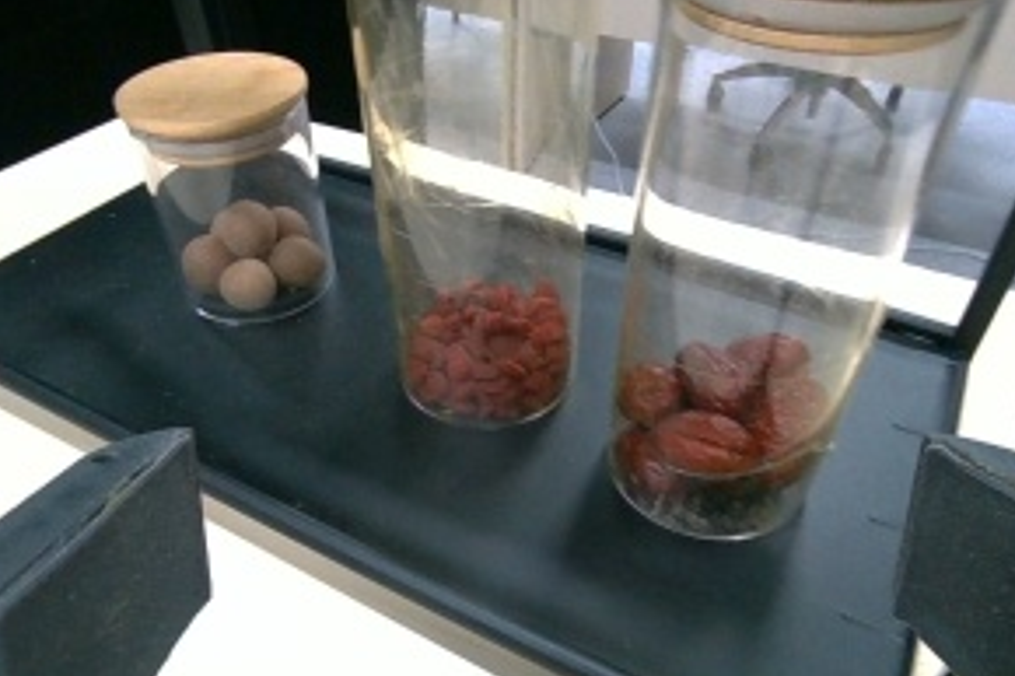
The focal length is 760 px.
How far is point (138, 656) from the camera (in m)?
0.079
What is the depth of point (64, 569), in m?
0.065
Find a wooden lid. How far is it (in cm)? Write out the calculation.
Position in the image: (204, 99)
Edge pixels: (113, 98), (299, 98)
Span in the image = 299 - 113 = 186 px
Physical span: about 6.7 cm
Distance from the camera = focal length * physical span / span in the image = 760 * 6.7 / 186 = 27.4 cm
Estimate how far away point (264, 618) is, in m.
0.224
